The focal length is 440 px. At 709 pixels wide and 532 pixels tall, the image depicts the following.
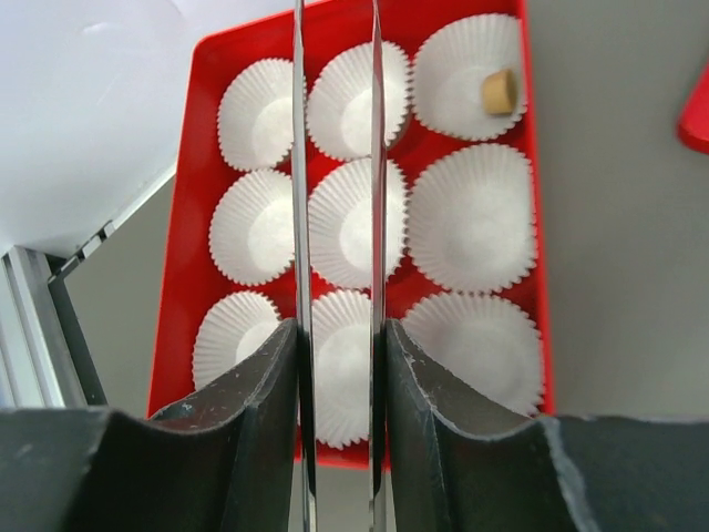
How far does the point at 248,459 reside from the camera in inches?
2.28

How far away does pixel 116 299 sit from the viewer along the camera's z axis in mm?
344

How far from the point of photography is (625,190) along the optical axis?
0.740 feet

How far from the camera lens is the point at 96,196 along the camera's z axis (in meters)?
0.401

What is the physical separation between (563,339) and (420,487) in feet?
0.601

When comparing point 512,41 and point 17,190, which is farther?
point 17,190

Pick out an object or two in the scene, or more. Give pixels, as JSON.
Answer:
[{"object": "red box", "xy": [533, 222]}]

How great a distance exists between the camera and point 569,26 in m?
0.255

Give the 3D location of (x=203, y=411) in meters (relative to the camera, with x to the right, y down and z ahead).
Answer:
(-0.026, 0.024, 0.073)

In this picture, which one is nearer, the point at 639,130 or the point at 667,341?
the point at 667,341

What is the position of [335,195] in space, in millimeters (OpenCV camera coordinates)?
(-12, -45, 264)

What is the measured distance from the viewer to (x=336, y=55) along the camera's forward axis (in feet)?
0.940

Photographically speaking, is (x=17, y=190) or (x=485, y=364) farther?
(x=17, y=190)

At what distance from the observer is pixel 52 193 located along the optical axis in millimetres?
377

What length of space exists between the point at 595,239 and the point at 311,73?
208mm

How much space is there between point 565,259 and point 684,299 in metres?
0.055

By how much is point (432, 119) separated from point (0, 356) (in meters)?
0.404

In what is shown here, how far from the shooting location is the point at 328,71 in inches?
10.85
